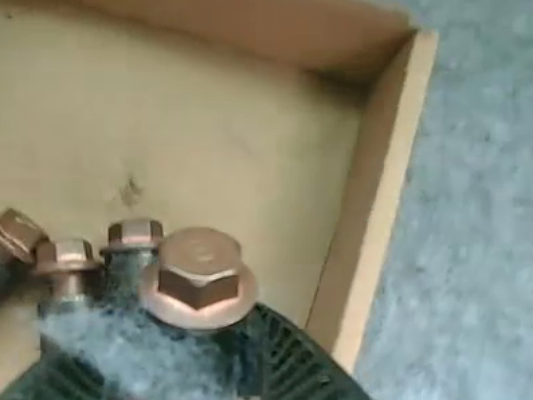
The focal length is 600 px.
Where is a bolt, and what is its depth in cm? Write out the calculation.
Position in the image: (199, 287)
Edge pixels: (198, 227), (198, 329)
Size in pixels = 329 − 227 = 102 px
Physical size ≈ 1.9 cm
Distance from the camera = focal length × physical size ÷ size in pixels = 600 × 1.9 ÷ 102 = 11.2 cm
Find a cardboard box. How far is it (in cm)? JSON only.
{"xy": [79, 73], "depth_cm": 20.8}
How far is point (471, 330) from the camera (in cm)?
18.6
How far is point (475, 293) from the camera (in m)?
0.189
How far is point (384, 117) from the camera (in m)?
0.178
